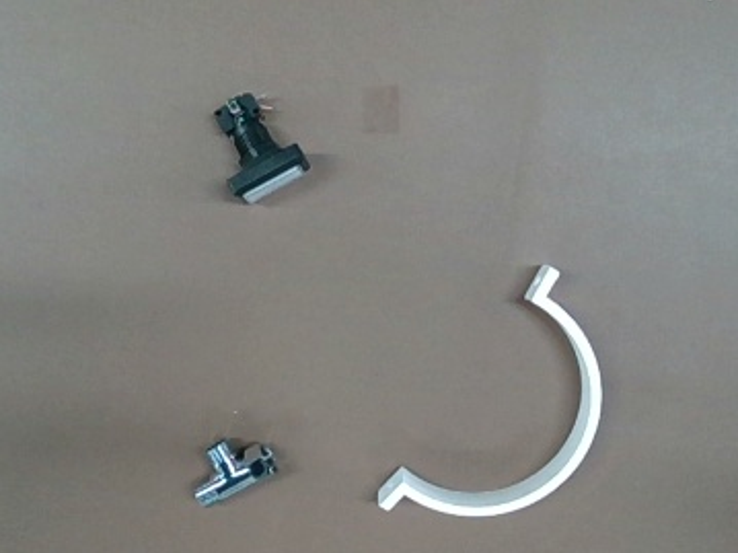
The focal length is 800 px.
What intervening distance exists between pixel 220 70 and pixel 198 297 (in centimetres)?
14.9

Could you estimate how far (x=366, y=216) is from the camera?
0.53 metres

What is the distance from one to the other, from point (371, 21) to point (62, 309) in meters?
0.28

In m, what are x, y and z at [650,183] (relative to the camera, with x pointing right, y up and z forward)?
(0.182, 0.059, 0.535)

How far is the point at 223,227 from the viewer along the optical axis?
0.53 meters

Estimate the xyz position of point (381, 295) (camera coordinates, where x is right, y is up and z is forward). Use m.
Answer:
(0.007, -0.013, 0.538)

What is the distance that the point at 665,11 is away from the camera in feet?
1.73

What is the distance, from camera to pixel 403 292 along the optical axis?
0.54 meters

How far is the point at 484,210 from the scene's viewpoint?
535 mm

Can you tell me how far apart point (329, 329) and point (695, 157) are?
263mm

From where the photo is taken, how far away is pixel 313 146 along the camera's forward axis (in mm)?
530

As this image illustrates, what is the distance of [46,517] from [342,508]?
0.21m

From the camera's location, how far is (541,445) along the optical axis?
54.7 centimetres

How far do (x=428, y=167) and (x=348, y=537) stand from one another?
26.1 centimetres

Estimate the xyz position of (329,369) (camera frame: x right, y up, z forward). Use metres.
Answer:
(-0.027, -0.064, 0.541)

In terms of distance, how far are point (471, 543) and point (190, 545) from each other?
0.655ft

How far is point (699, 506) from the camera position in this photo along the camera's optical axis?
1.810 ft

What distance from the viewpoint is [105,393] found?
540 mm
